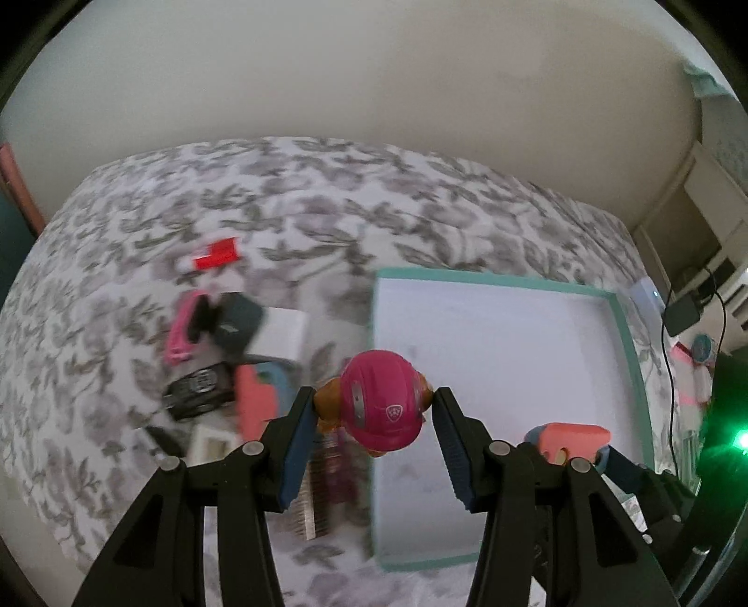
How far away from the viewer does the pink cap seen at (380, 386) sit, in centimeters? ~10.0 centimeters.
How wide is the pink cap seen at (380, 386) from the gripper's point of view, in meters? ~0.029 meters.
